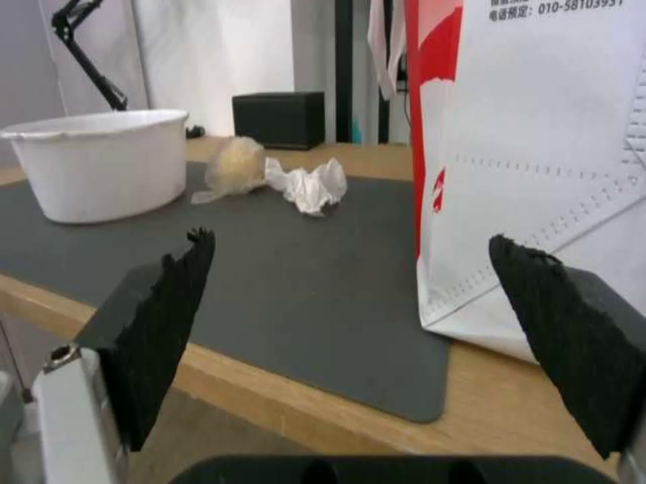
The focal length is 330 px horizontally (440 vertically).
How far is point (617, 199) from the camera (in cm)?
16.5
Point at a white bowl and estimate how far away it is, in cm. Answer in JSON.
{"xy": [104, 167], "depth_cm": 41.6}
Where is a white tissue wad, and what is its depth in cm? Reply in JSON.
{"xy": [313, 190], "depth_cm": 44.9}
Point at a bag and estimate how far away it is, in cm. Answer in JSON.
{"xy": [528, 88], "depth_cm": 18.3}
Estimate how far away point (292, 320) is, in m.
0.26
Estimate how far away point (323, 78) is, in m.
1.02
